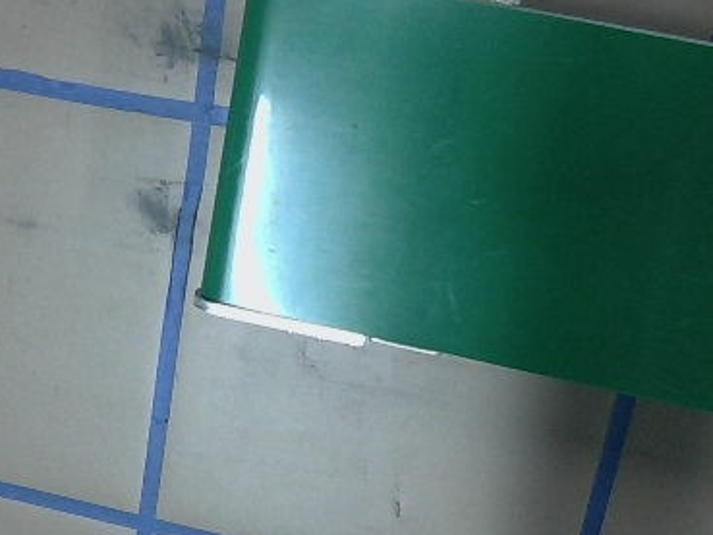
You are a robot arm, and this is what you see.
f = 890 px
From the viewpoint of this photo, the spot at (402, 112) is 37.4 centimeters away.
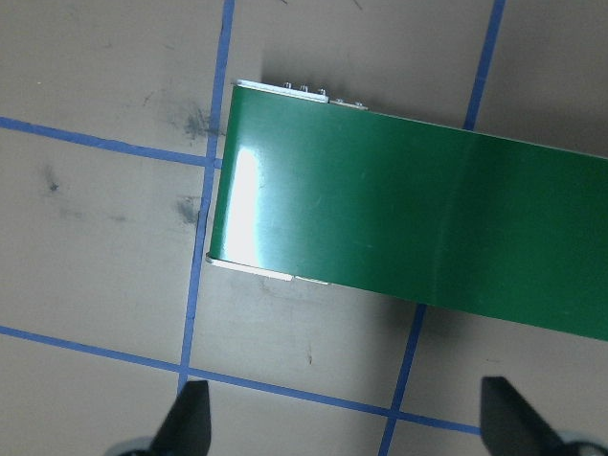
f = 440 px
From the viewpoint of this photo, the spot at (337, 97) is 42.4 centimeters away.
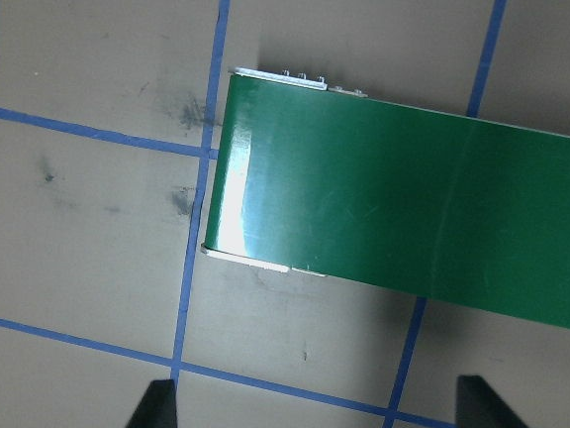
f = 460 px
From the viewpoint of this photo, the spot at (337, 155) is 37.3 centimeters away.
